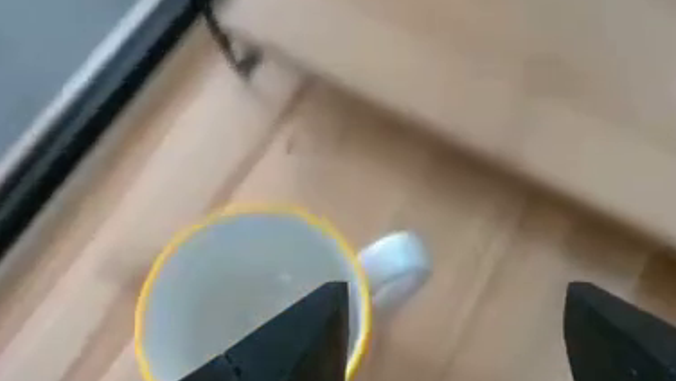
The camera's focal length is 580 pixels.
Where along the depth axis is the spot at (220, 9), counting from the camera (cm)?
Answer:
approx. 35 centimeters
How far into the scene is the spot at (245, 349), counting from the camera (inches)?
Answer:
approx. 3 inches
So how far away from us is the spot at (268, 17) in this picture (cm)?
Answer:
approx. 34 centimeters
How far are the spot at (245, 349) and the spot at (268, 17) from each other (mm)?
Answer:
approx. 288 millimeters
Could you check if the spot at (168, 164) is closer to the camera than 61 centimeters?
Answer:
yes
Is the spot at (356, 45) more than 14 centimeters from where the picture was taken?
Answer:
yes
